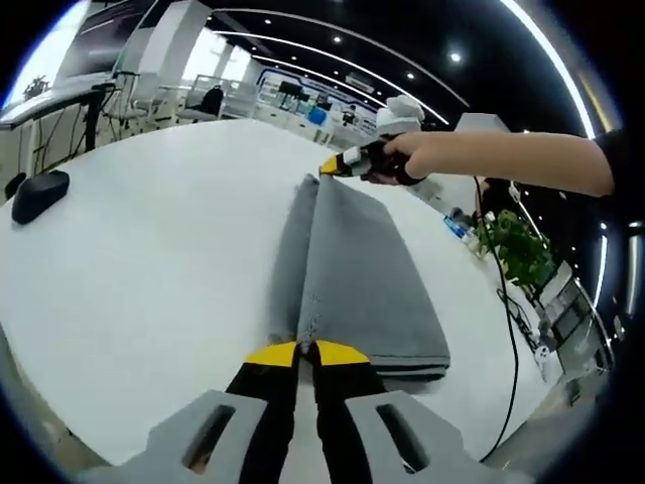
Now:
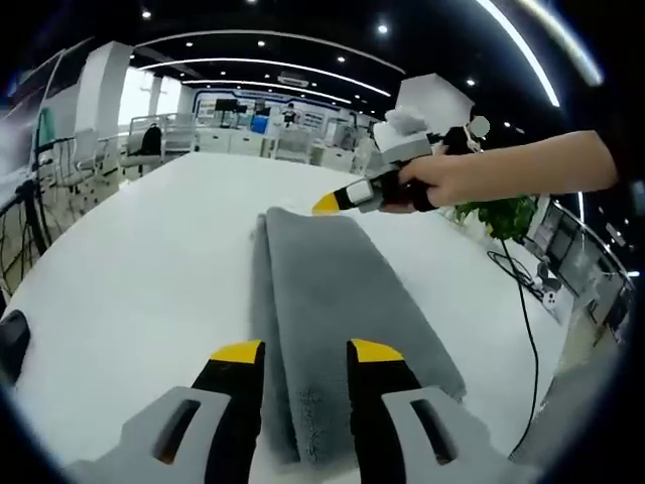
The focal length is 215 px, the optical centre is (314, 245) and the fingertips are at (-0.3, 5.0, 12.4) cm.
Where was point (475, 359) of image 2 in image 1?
[462, 352]
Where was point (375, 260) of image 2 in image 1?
[396, 236]
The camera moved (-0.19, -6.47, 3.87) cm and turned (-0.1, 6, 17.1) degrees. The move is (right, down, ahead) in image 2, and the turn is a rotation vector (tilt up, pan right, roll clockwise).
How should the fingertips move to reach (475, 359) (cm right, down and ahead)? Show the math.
Match in image 1: (462, 352)
Lens distortion: too large to triangulate
Depth by eye: about 18.7 cm
Right of the camera: about 20.7 cm
Down from the camera: about 14.7 cm
Offset = (right, down, depth) - fingertips = (20.7, 14.7, 18.7) - (-0.3, 5.0, 12.4) = (21.0, 9.7, 6.3) cm
Between the fingers? no
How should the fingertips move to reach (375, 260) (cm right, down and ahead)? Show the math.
Match in image 1: (396, 236)
Lens distortion: small
Corrected for the turn = (396, 236) rotated by (0.1, -6, -17.1) degrees = (365, 216)
Parallax in y = 216 - 260 = -44 px
Pixels from centre = 216 - 245 = -29 px
Depth = (focal length * move down - pixels from centre * move ahead) / parallax = (215 * (-6.47) - (-29) * 3.87) / (-44) = (-1391.05 - (-112.23)) / (-44) = -1278.82 / (-44) = 29.1 cm
Right of the camera: about 8.5 cm
Down from the camera: about 2.1 cm
Offset = (right, down, depth) - fingertips = (8.5, 2.1, 29.1) - (-0.3, 5.0, 12.4) = (8.8, -2.9, 16.7) cm
Between the fingers? no
